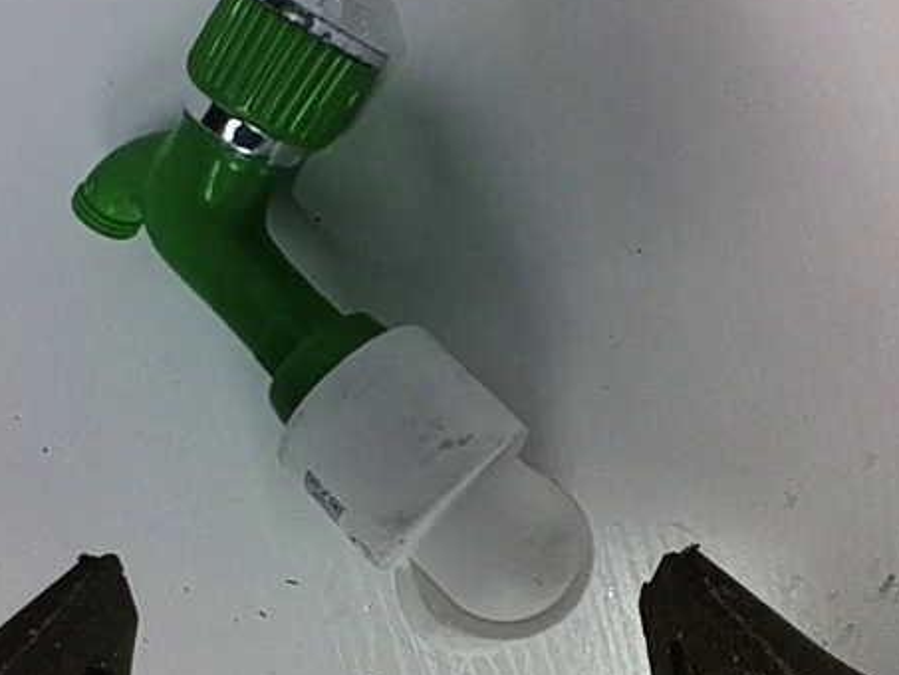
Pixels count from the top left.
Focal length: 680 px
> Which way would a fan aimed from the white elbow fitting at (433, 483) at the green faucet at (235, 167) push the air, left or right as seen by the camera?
left
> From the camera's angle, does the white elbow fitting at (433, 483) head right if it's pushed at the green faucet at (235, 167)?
no
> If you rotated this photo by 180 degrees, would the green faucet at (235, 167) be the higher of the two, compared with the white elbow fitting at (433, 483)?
no
